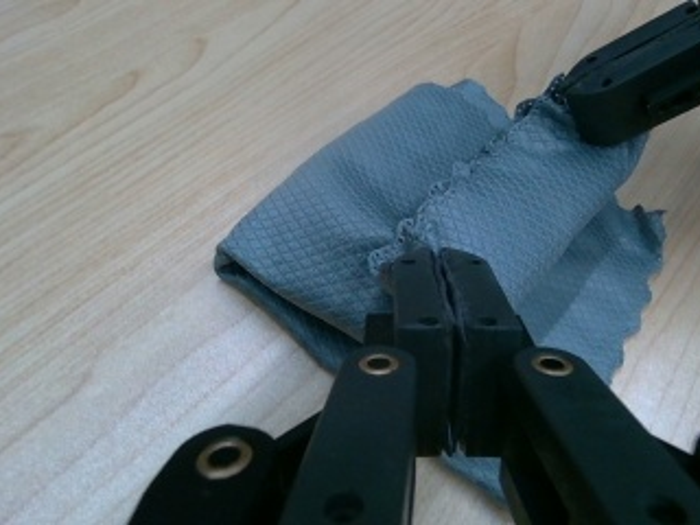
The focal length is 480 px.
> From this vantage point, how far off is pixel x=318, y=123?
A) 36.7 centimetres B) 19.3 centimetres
B)
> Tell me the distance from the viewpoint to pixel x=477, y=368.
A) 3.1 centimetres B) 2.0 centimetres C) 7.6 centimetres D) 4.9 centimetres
C)
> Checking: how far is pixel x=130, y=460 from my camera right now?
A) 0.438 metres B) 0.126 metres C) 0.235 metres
B)
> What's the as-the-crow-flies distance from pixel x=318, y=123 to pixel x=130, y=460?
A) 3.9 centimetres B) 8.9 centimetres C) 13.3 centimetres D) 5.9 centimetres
C)
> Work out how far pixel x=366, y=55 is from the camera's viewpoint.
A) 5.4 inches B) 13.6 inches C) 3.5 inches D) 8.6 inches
D)
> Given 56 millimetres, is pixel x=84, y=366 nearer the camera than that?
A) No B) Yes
A)
